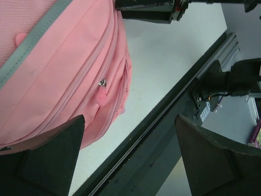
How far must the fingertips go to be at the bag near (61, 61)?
Roughly 95 mm
